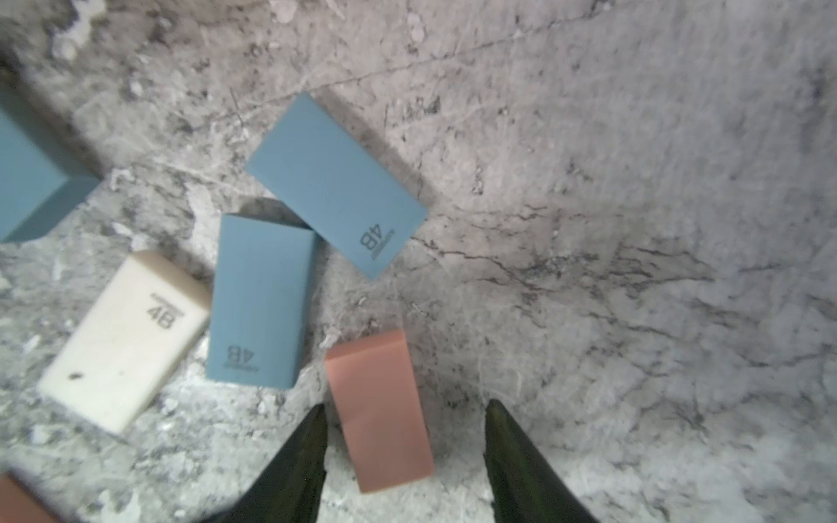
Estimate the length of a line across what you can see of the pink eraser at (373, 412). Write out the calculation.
Actual span ≈ 2.4 cm
Opposite edges: (339, 421), (419, 402)
Span in pixels = sqrt((419 - 339)^2 + (421 - 402)^2) = 82 px
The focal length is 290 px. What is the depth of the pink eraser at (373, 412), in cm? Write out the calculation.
Depth = focal length * actual span / span in pixels = 290 * 2.4 / 82 = 8.5 cm
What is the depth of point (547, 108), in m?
0.09
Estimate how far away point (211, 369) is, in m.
0.08
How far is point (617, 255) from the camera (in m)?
0.10
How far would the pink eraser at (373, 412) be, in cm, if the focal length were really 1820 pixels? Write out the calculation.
Depth = focal length * actual span / span in pixels = 1820 * 2.4 / 82 = 53.3 cm
